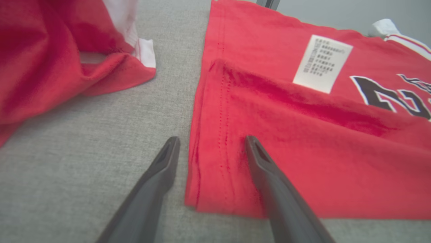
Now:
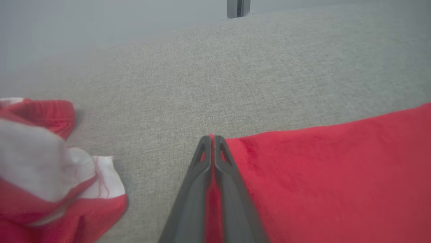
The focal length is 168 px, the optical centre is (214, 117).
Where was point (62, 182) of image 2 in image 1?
[126, 20]
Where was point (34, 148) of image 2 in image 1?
out of view
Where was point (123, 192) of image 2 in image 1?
[154, 67]
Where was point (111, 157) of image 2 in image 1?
[151, 41]
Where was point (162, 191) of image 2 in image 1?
[185, 77]
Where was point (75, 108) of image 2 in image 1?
hidden
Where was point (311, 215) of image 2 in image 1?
[299, 114]
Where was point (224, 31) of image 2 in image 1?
hidden
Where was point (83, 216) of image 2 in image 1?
[126, 57]
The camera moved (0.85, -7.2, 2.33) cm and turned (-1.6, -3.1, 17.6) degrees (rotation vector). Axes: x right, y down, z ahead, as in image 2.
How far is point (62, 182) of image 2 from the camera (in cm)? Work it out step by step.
Match in image 1: (126, 20)
Lens distortion: too large to triangulate
Depth ≈ 7.5 cm
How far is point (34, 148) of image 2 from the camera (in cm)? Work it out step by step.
Match in image 1: out of view, so can't triangulate
Depth ≈ 5.9 cm
